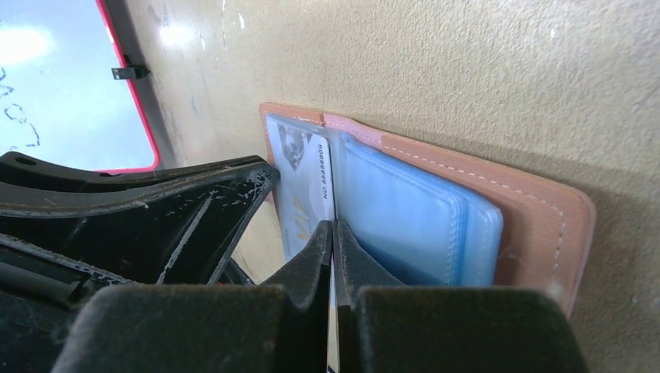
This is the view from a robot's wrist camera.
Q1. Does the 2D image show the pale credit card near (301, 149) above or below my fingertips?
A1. above

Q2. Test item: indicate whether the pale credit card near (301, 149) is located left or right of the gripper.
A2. left

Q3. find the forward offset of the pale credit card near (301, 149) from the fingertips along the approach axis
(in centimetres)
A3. 3.0

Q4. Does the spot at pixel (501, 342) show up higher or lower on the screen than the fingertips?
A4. lower

